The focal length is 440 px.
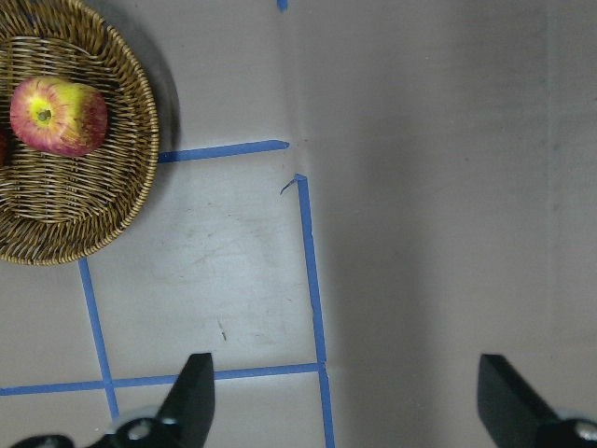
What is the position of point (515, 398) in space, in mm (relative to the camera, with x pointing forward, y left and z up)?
(112, -54, -45)

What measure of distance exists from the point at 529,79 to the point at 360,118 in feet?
0.51

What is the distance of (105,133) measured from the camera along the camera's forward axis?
0.41 metres

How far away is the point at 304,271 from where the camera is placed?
17.44 inches

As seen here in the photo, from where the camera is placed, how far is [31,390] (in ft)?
1.59

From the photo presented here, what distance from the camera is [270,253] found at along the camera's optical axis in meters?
0.44

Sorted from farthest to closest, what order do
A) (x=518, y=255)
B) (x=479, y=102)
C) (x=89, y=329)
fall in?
(x=89, y=329) > (x=518, y=255) > (x=479, y=102)

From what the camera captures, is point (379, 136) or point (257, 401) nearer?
point (379, 136)

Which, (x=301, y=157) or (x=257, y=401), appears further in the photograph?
(x=257, y=401)

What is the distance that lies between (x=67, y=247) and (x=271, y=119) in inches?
9.08

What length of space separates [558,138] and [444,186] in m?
0.11

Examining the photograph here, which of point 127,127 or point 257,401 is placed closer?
point 127,127

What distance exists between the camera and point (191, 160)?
16.66 inches

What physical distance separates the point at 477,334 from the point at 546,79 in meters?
0.26

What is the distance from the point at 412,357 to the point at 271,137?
269 millimetres

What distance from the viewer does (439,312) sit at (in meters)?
0.45

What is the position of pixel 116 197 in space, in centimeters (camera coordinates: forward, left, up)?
(42.5, 18.6, 2.5)

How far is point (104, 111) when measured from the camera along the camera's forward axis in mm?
396

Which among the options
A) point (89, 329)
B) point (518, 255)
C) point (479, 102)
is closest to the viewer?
point (479, 102)

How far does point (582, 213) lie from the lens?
1.384ft

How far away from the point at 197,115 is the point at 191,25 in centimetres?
7.9

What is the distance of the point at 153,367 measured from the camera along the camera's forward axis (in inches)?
18.60

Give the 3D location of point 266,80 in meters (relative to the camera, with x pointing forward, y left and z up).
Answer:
(0.404, 0.037, 0.132)
